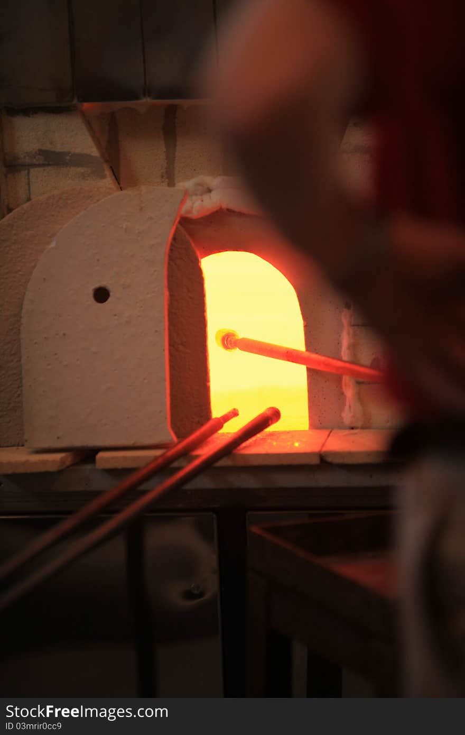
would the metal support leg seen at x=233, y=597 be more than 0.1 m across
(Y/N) N.
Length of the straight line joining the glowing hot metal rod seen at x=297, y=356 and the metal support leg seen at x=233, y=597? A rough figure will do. Somewhere around 0.6 m.
